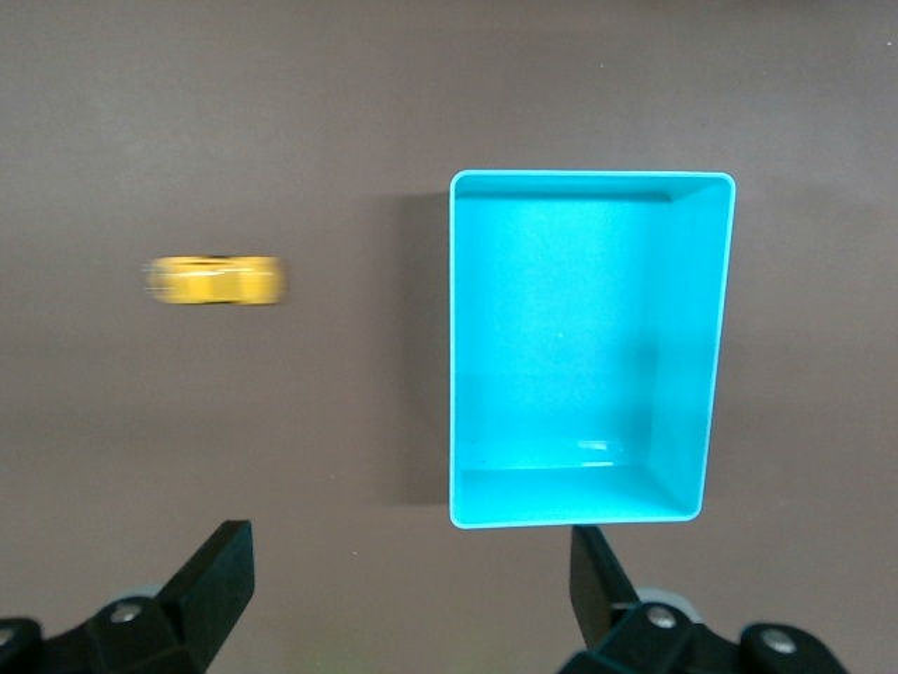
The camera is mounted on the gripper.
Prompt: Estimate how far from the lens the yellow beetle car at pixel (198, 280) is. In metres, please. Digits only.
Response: 0.546

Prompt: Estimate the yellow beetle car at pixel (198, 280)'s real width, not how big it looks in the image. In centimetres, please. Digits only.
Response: 4.7

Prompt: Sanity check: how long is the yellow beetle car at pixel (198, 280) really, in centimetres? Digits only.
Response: 13.6

